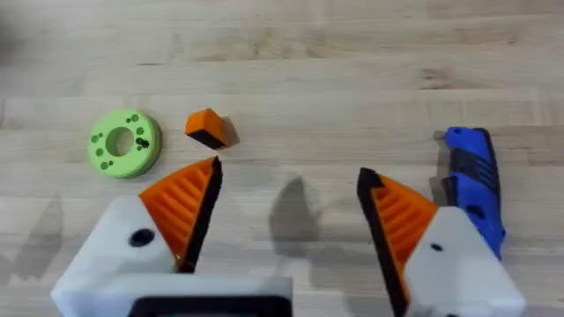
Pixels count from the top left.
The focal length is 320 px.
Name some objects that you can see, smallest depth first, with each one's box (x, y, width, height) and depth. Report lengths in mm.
orange block: [184, 108, 44, 42]; 322 mm
blue utility knife: [442, 127, 64, 133]; 325 mm
green round disc: [88, 109, 73, 69]; 399 mm

